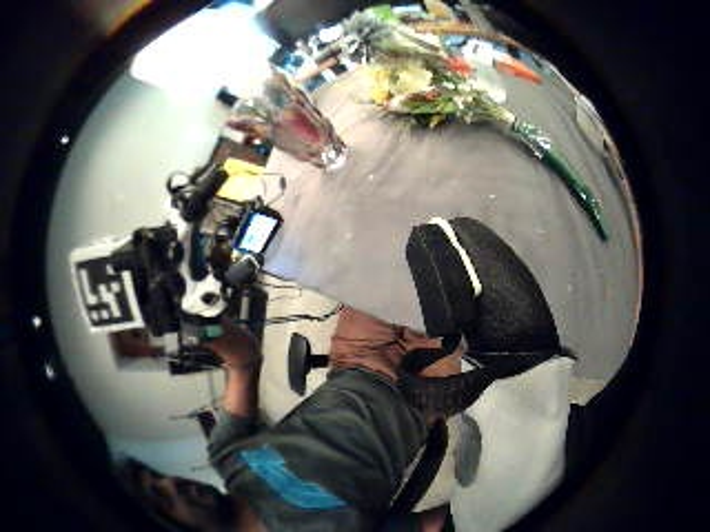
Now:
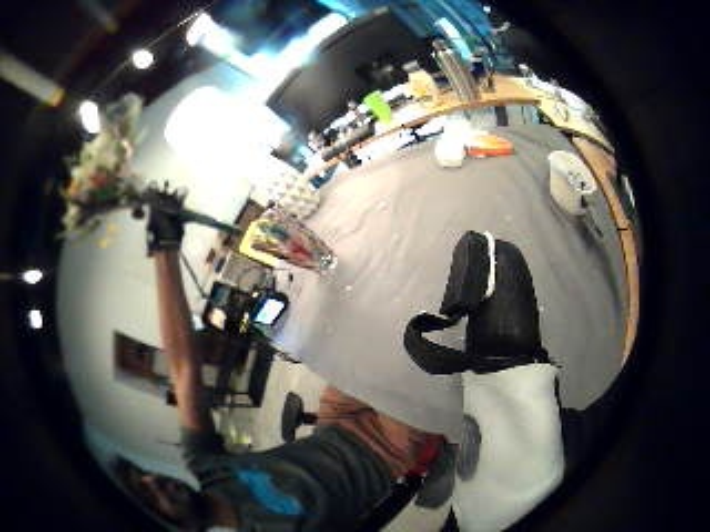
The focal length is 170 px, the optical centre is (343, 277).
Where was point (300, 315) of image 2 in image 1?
[300, 229]
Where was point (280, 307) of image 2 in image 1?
[272, 225]
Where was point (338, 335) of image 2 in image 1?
[362, 242]
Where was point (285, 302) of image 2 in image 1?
[277, 219]
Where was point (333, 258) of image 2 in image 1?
[343, 148]
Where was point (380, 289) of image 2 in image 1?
[424, 172]
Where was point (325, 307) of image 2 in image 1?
[336, 209]
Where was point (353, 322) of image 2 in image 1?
[386, 220]
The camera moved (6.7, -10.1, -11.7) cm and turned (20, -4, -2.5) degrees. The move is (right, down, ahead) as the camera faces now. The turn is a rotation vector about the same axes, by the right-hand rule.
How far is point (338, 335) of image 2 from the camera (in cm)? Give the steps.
Same point in image 1: (362, 242)
Lens distortion: small
Corrected for the turn = (362, 242) rotated by (-20, 4, 2.5) degrees = (374, 303)
Parallax in x = 374 - 338 = 36 px
Pixels from centre = 374 - 343 = 31 px
Depth = (focal length * move right - pixels from centre * move ahead) / parallax = (170 * 6.7 - 31 * (-11.7)) / 36 = (1139 - (-362.7)) / 36 = 1501.7 / 36 = 41.7 cm
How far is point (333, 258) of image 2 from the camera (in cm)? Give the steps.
Same point in image 1: (343, 148)
Lens distortion: too large to triangulate
Depth by eye ~ 51.7 cm
